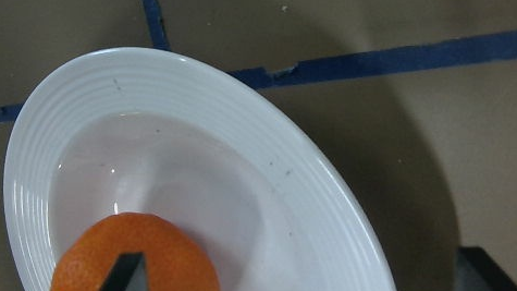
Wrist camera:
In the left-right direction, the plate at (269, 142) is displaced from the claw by 0.008 metres left.
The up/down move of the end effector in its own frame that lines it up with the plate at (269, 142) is 0.029 metres up.
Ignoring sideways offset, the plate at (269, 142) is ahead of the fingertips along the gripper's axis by 0.035 metres.
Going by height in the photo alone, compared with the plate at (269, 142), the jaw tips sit lower.
